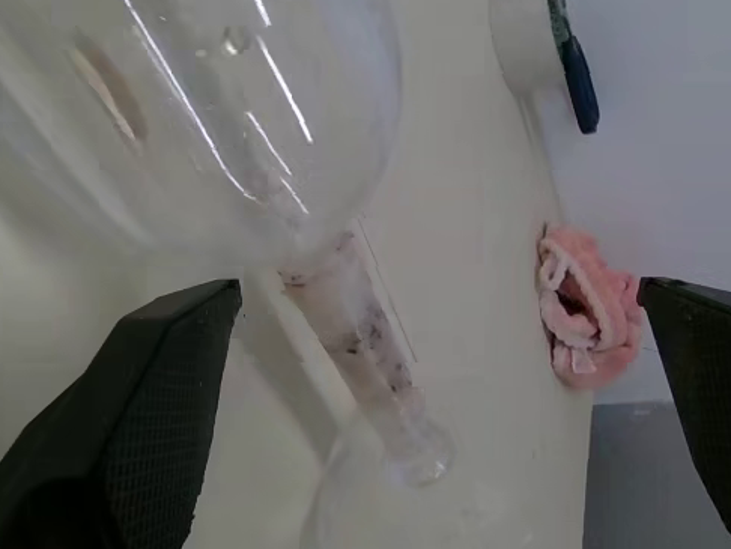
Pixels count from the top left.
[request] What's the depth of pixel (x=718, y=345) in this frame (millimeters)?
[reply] 79 millimeters
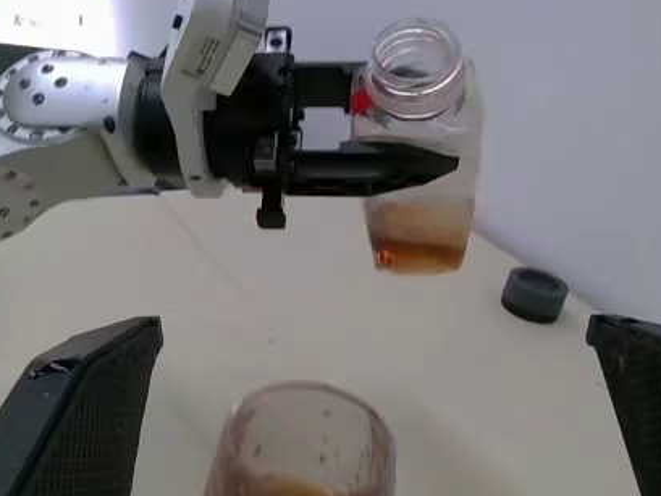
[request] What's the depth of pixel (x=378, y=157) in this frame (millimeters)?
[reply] 271 millimeters
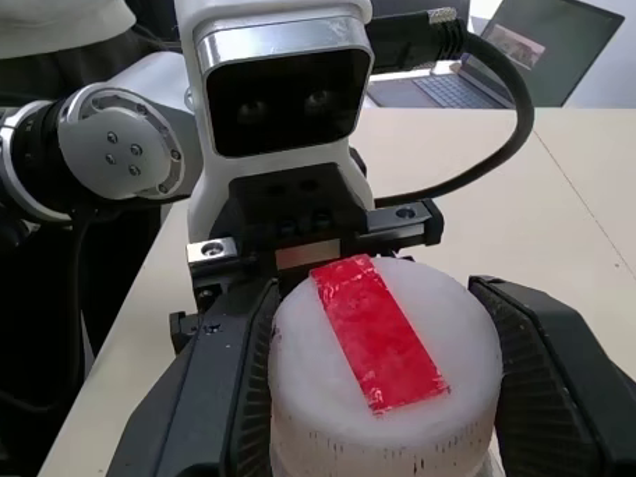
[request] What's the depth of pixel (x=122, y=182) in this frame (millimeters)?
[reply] 256 millimeters
